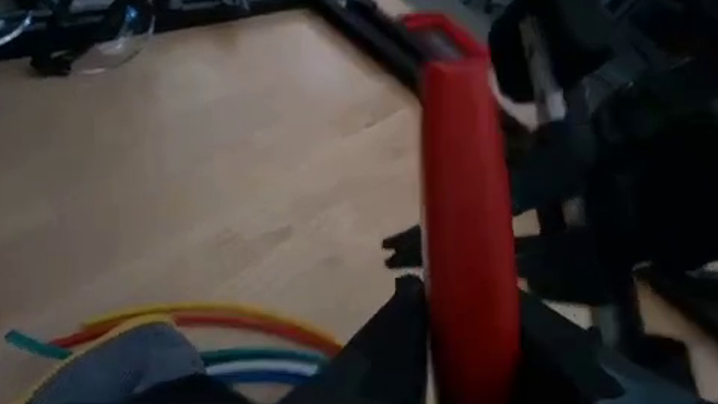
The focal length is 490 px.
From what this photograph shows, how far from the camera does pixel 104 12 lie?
0.362 metres

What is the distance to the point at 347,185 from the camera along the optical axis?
39.6cm

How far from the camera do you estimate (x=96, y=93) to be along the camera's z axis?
35.7cm

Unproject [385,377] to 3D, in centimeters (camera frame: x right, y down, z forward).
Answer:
(0.4, 2.3, 6.3)

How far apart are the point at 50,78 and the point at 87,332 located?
0.632 ft

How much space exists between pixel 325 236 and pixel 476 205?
0.913ft

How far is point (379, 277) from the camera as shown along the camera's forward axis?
0.346 m

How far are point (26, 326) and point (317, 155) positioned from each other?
0.739 feet

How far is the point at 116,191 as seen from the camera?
0.311 meters

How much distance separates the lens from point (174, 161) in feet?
1.129

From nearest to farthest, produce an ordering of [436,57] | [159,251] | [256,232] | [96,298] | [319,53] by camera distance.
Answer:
[96,298], [159,251], [256,232], [319,53], [436,57]

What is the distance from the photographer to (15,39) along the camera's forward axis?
0.328 meters

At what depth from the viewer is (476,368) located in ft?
0.244

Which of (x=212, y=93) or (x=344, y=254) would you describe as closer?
(x=344, y=254)

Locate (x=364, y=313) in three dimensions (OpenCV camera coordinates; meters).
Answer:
(0.004, 0.073, 0.320)

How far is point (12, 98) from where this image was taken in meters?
0.328

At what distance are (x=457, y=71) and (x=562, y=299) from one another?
0.128 meters

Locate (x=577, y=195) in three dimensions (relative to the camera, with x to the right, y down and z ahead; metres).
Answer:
(0.083, -0.002, 0.177)

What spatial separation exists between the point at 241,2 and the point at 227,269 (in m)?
0.281

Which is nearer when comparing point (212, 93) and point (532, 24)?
point (532, 24)

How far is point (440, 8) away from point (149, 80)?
2680 mm

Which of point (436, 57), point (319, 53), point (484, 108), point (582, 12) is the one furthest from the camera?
point (436, 57)

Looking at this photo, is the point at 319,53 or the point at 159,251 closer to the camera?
the point at 159,251
